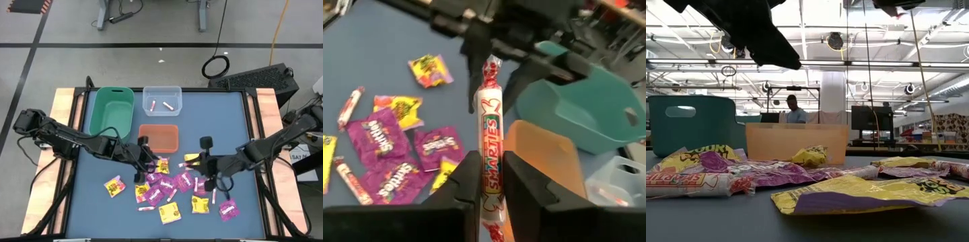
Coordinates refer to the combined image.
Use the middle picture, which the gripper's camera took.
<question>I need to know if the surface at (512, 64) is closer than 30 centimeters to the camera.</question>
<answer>No</answer>
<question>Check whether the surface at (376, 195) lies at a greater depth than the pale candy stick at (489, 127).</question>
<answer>Yes</answer>
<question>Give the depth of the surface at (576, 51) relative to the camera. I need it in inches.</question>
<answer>85.0 inches</answer>
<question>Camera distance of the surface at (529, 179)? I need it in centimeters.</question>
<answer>7.6 centimeters</answer>
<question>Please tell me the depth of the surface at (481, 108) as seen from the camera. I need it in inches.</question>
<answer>4.1 inches</answer>
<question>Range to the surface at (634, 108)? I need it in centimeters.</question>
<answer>52.3 centimeters</answer>
